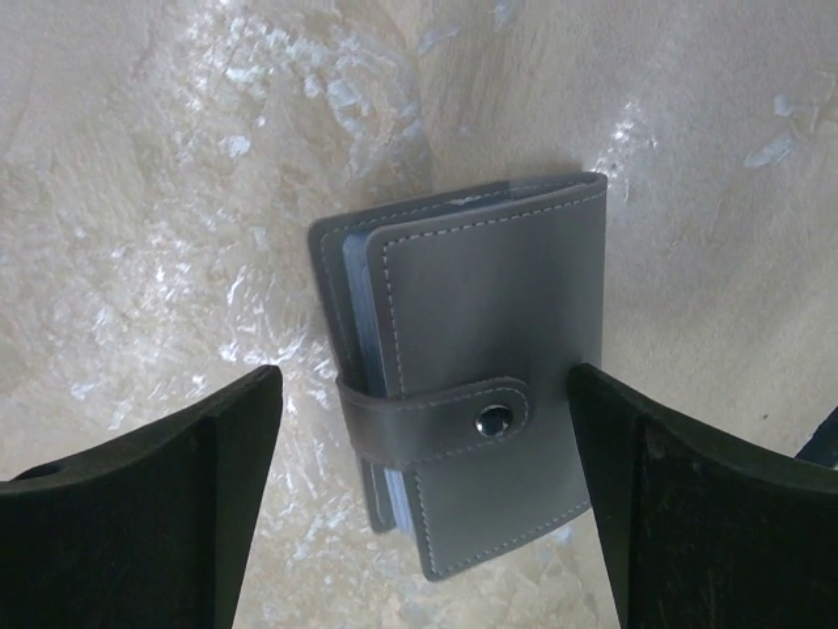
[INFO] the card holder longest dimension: 10.8 centimetres
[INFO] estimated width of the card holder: 7.4 centimetres
